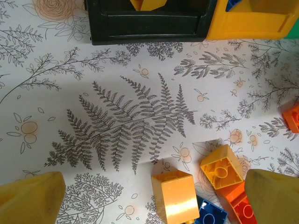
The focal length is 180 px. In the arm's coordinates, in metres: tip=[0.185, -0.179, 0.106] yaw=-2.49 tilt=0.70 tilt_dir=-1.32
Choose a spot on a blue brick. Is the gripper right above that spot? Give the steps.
Blue brick: pixel (210, 215)
Going straight down, the gripper lands at: (124, 163)
Gap right in the image ≈ 0.083 m
Gap up in the image ≈ -0.052 m
Image right, in the arm's axes = (cos(yaw), sin(yaw)) = (cos(-2.49), sin(-2.49)) = (-0.795, -0.606)
Image up, in the arm's axes = (-sin(yaw), cos(yaw)) = (0.606, -0.795)
Move = gap right × image right + gap up × image up = 0.083 × (-0.795, -0.606) + (-0.052) × (0.606, -0.795) = (-0.097, -0.009) m
Target = tip + move = (0.185, -0.179) + (-0.097, -0.009) = (0.088, -0.188) m
Distance to move = √((-0.097)² + (-0.009)²) = 0.097 m
Lined up (within 0.02 m)? 0.097 ≥ 0.02, so no
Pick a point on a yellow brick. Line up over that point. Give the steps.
Yellow brick: pixel (175, 196)
Going straight down, the gripper lands at: (124, 163)
Gap right in the image ≈ 0.040 m
Gap up in the image ≈ -0.027 m
Image right, in the arm's axes = (cos(yaw), sin(yaw)) = (cos(-2.49), sin(-2.49)) = (-0.795, -0.606)
Image up, in the arm's axes = (-sin(yaw), cos(yaw)) = (0.606, -0.795)
Move = gap right × image right + gap up × image up = 0.040 × (-0.795, -0.606) + (-0.027) × (0.606, -0.795) = (-0.048, -0.003) m
Target = tip + move = (0.185, -0.179) + (-0.048, -0.003) = (0.137, -0.182) m
Distance to move = √((-0.048)² + (-0.003)²) = 0.048 m
Lined up before the move (within 0.02 m)? 0.048 ≥ 0.02, so no
